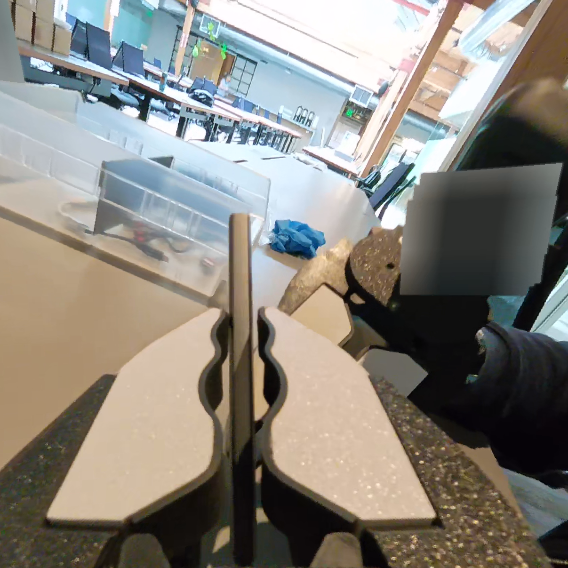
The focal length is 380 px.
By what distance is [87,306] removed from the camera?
11.28 inches

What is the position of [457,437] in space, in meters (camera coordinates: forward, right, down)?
(0.361, 0.164, 0.148)

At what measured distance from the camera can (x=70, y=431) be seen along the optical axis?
7.0cm

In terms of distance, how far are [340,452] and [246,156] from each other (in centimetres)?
175.7

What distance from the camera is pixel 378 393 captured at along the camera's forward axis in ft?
0.288

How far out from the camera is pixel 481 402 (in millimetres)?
356

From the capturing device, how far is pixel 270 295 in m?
0.469

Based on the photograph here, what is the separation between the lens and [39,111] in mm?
329

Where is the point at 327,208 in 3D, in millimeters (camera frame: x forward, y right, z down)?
(1362, 139, -241)

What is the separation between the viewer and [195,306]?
36.3 centimetres

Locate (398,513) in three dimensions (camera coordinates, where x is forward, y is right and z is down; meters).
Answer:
(0.060, 0.019, 0.039)

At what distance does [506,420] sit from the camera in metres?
0.359

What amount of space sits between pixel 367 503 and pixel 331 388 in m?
0.030

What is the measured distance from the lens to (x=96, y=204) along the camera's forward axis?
0.361m

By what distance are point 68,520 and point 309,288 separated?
15.2 cm
